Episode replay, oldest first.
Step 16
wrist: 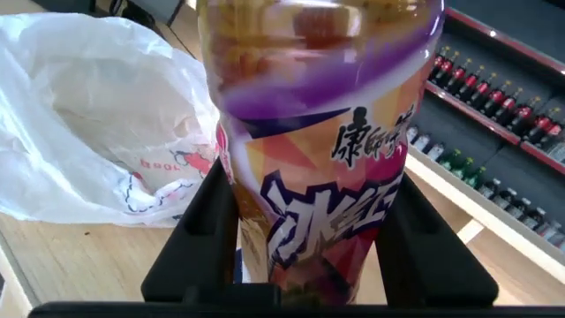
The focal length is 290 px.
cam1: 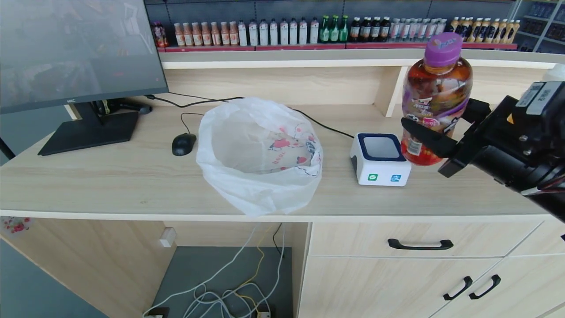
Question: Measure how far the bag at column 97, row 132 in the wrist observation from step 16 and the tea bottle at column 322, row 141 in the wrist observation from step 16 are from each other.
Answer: approx. 40.2 cm

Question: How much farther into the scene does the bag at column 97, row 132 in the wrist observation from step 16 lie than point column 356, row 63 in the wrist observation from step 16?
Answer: approx. 32.2 cm

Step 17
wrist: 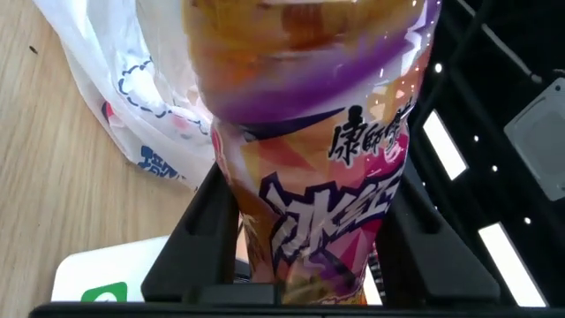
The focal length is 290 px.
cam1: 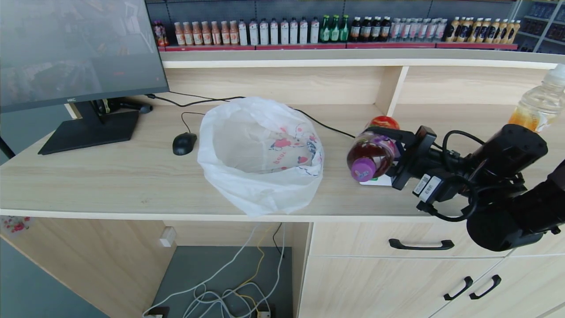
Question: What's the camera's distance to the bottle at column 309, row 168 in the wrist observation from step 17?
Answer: approx. 7.1 cm

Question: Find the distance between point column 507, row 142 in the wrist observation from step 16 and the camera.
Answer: approx. 152.5 cm

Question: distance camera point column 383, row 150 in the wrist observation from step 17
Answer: approx. 7.1 cm

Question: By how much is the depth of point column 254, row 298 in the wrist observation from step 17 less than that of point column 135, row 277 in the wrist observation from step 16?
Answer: 20.1 cm

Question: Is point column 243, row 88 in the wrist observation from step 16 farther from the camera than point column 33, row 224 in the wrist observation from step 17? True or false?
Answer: false

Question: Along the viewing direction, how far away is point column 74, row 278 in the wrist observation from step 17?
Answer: approx. 11.3 cm

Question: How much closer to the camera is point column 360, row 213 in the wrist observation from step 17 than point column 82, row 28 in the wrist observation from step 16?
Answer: 26.1 cm

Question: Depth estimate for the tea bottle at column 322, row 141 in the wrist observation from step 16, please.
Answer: approx. 6.8 cm

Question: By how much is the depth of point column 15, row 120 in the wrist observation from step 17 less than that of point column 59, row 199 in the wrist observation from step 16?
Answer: 10.9 cm

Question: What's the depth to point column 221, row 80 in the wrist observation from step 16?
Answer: approx. 6.6 cm

